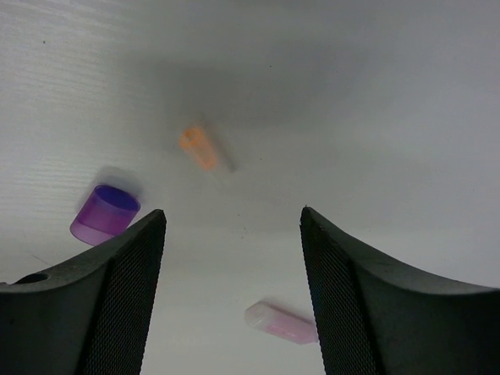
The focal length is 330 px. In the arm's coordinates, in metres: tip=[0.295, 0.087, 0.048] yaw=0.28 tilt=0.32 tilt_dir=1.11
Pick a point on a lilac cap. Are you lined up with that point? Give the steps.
Lilac cap: pixel (109, 209)
Spot straight below the gripper: (215, 163)
Offset right in the picture ≈ -0.058 m
Offset up in the picture ≈ -0.013 m
Picture right, in the arm's axes = (cos(yaw), sin(yaw)) = (cos(0.28), sin(0.28)) = (0.961, 0.276)
Picture up, in the arm's axes = (-sin(yaw), cos(yaw)) = (-0.276, 0.961)
Move = offset right × picture right + offset up × picture up = -0.058 × (0.961, 0.276) + (-0.013) × (-0.276, 0.961) = (-0.052, -0.029) m
Goal = tip + move = (0.295, 0.087) + (-0.052, -0.029) = (0.243, 0.058) m
Length of the move = √((-0.052)² + (-0.029)²) = 0.060 m
Lined up (within 0.02 m)? 0.060 ≥ 0.02, so no
